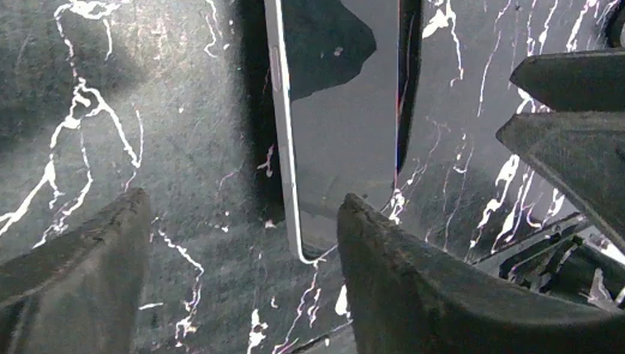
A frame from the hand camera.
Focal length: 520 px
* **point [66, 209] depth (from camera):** 7.0 in
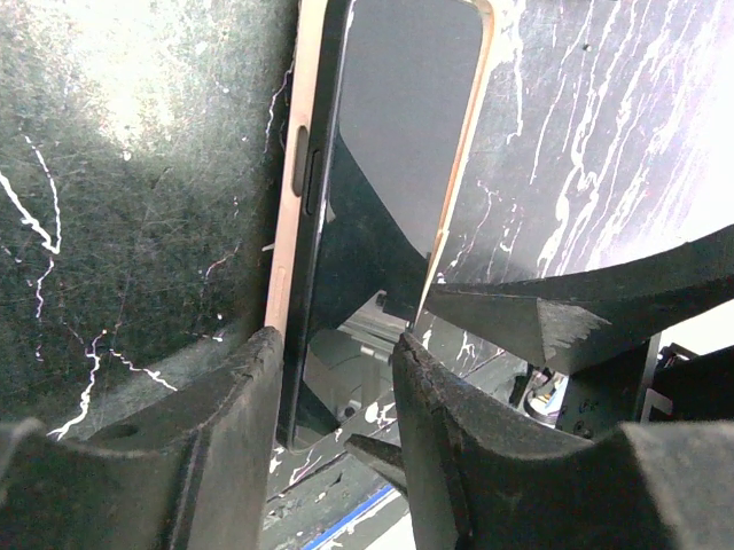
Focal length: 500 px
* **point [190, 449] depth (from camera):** 2.4 in
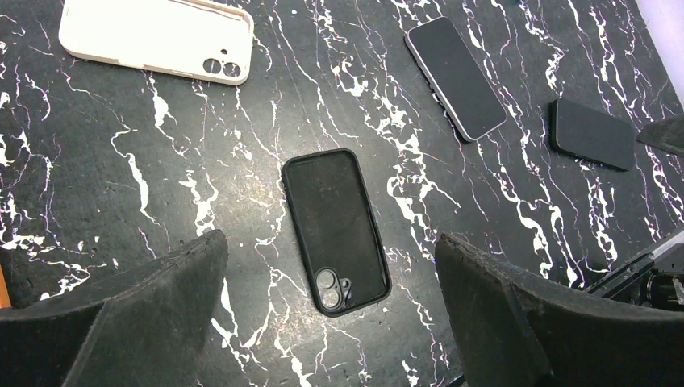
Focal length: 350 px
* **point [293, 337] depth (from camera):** 12.2 in
